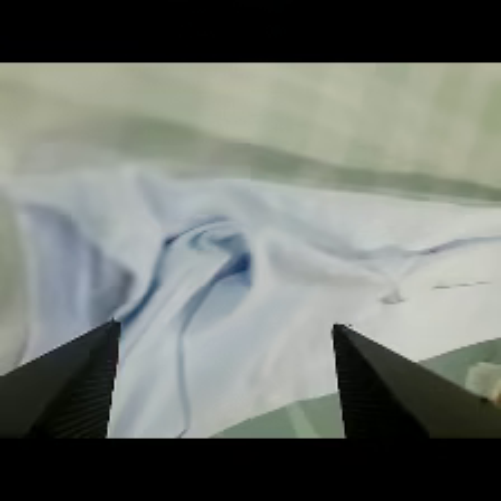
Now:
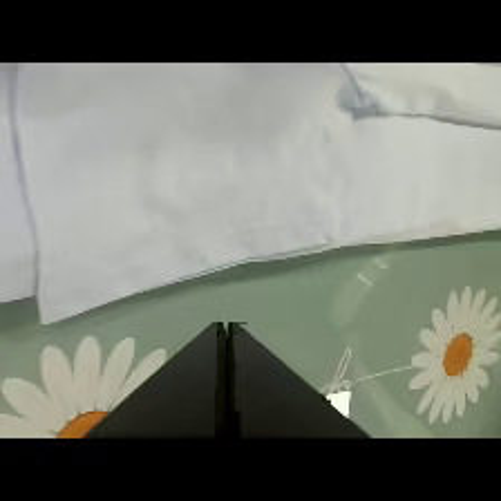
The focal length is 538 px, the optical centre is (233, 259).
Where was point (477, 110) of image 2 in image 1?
[447, 280]
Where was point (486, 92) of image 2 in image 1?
[457, 267]
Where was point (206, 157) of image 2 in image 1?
[269, 336]
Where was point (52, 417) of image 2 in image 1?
out of view
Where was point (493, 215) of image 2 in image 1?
[433, 349]
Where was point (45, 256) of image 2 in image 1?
[142, 420]
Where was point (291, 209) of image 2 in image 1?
[310, 363]
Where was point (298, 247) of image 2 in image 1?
[306, 389]
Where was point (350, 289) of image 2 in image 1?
[328, 413]
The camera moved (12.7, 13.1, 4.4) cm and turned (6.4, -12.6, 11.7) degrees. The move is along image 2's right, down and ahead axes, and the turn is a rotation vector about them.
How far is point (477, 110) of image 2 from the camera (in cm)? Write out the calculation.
In image 1: (447, 280)
Lens distortion: small
Without the rotation = (447, 280) rotated by (-6.4, 12.6, -11.7) degrees = (608, 284)
Disparity in y = 284 − 110 = 174 px
Pixels from centre = 284 − 259 = 25 px
Depth = (focal length × move down − pixels from centre × move ahead) ÷ disparity = (538 × 13.1 − 25 × 4.4) ÷ 174 = (7047.8 − 110) ÷ 174 = 6937.8 ÷ 174 = 39.9 cm
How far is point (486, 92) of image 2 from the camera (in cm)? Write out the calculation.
In image 1: (457, 267)
Lens distortion: small
Without the rotation = (457, 267) rotated by (-6.4, 12.6, -11.7) degrees = (616, 267)
Disparity in y = 267 − 92 = 175 px
Pixels from centre = 267 − 259 = 8 px
Depth = (focal length × move down − pixels from centre × move ahead) ÷ disparity = (538 × 13.1 − 8 × 4.4) ÷ 175 = (7047.8 − 35.2) ÷ 175 = 7012.6 ÷ 175 = 40.1 cm
